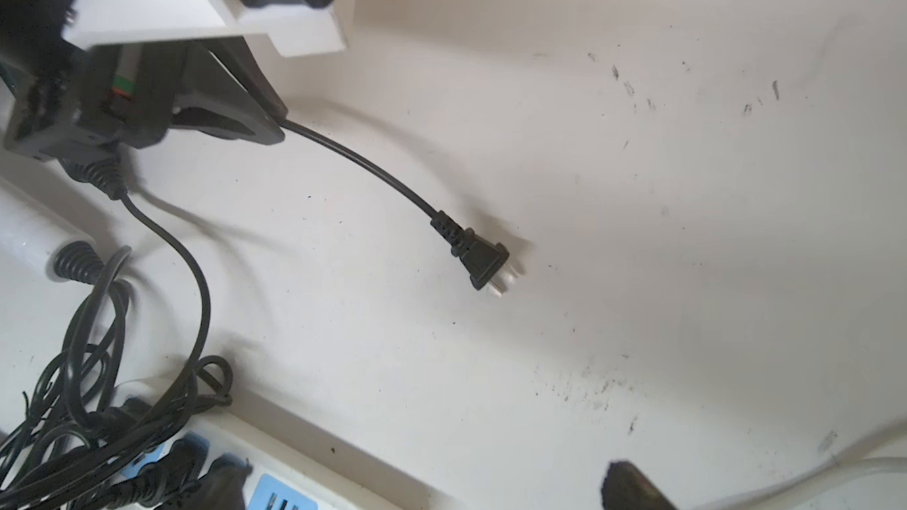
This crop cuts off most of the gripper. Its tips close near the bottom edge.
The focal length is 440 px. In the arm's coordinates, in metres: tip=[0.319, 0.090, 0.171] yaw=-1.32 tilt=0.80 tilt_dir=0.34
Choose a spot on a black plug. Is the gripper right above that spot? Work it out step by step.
Black plug: at (483, 255)
Going straight down, the gripper lands at: (443, 442)
Gap right in the picture: about 0.025 m
Gap up in the picture: about 0.094 m
Picture right, in the arm's axes = (cos(yaw), sin(yaw)) = (cos(-1.32), sin(-1.32)) = (0.248, -0.969)
Picture up, in the arm's axes = (-sin(yaw), cos(yaw)) = (0.969, 0.248)
Move = gap right * picture right + gap up * picture up = 0.025 * (0.248, -0.969) + 0.094 * (0.969, 0.248) = (0.097, -0.001) m
Target = tip + move = (0.319, 0.090) + (0.097, -0.001) = (0.416, 0.089) m
Distance to move = sqrt(0.097^2 + (-0.001)^2) = 0.097 m
Lined up (within 0.02 m)? 0.097 >= 0.02, so no
